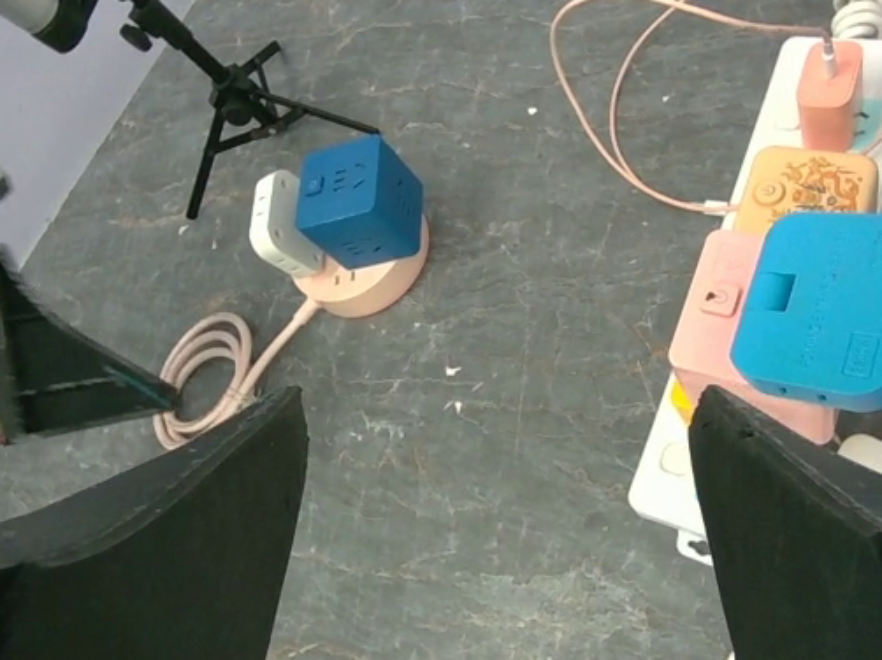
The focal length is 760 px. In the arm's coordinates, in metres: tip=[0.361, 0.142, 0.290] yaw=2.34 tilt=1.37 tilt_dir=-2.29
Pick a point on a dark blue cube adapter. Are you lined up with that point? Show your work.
Dark blue cube adapter: at (828, 339)
Going straight down, the gripper lands at: (709, 580)
Offset right in the picture ≈ 0.068 m
Offset up in the picture ≈ 0.048 m
Picture right, in the arm's axes = (cos(yaw), sin(yaw)) = (cos(2.34), sin(2.34)) = (-0.696, 0.718)
Picture up, in the arm's axes = (-sin(yaw), cos(yaw)) = (-0.718, -0.696)
Move = offset right × picture right + offset up × picture up = 0.068 × (-0.696, 0.718) + 0.048 × (-0.718, -0.696) = (-0.082, 0.015) m
Target = tip + move = (0.361, 0.142) + (-0.082, 0.015) = (0.279, 0.157) m
Distance to move = √((-0.082)² + 0.015²) = 0.083 m
Lined up (within 0.02 m)? 0.083 ≥ 0.02, so no
